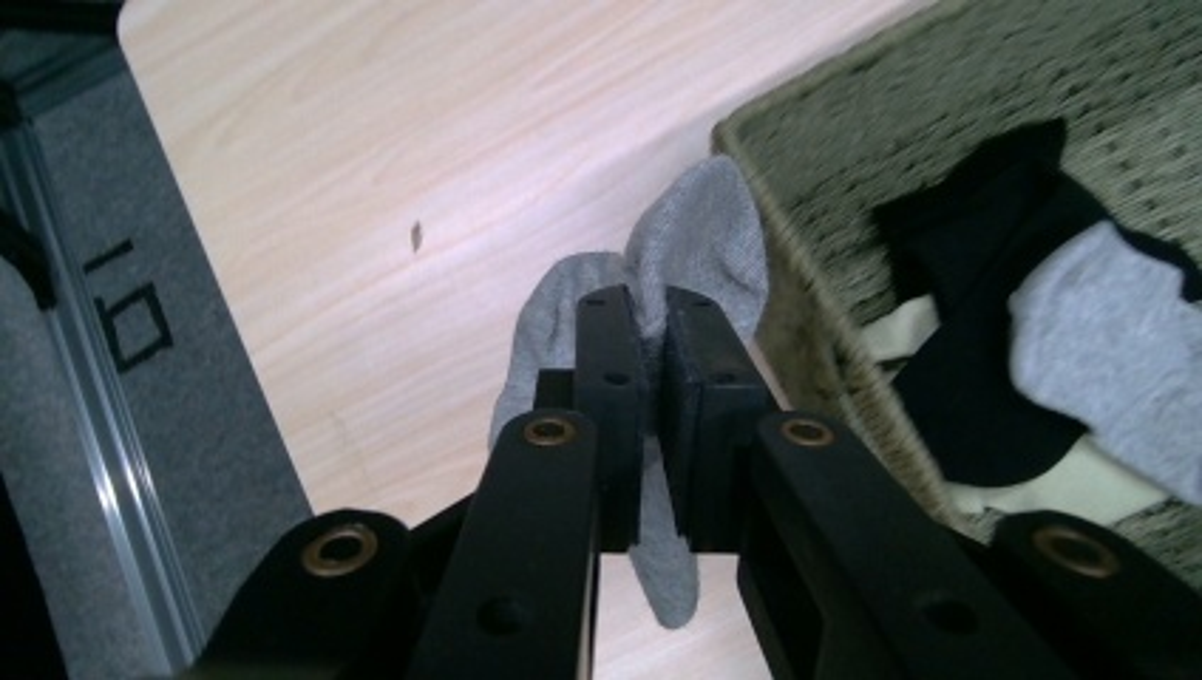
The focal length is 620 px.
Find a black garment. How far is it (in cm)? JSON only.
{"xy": [970, 233], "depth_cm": 25.4}
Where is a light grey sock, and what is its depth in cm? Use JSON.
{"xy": [1107, 327], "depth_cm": 24.8}
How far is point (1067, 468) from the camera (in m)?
0.258
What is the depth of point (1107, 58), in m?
0.289
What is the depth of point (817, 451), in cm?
7.2
